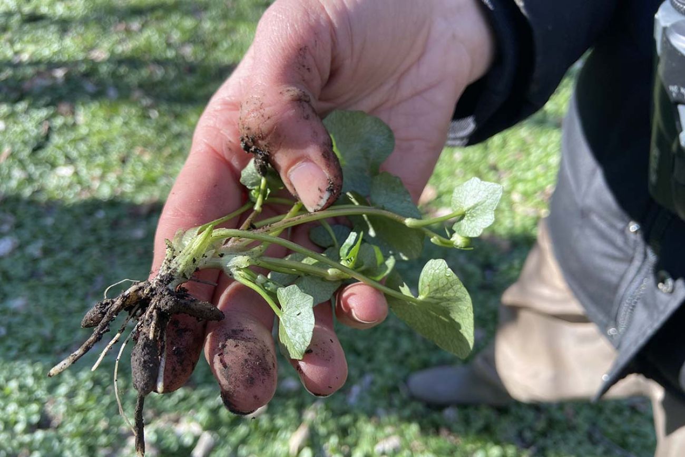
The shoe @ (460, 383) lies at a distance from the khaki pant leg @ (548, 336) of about twenty-five centimetres.
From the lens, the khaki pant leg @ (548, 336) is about one hundred ten centimetres away.
